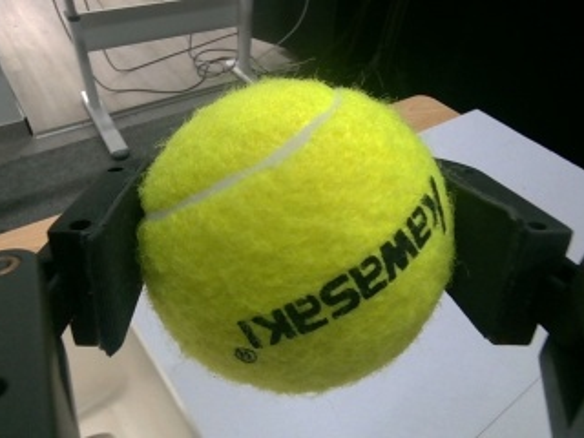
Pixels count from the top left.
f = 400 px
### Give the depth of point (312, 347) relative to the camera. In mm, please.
80 millimetres

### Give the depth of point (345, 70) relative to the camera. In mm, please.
1874 millimetres

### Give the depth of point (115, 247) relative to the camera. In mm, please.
80 millimetres

